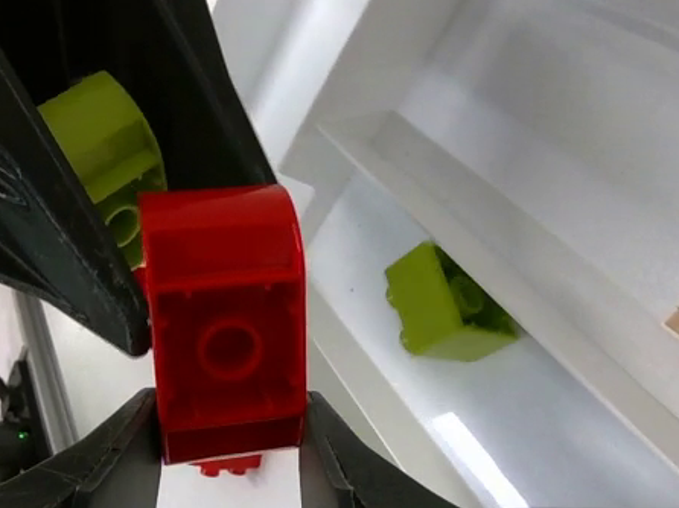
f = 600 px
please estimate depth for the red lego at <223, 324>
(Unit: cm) 11.9
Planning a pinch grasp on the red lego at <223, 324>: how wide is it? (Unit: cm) 3.1
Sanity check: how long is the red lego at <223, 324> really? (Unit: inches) 2.2
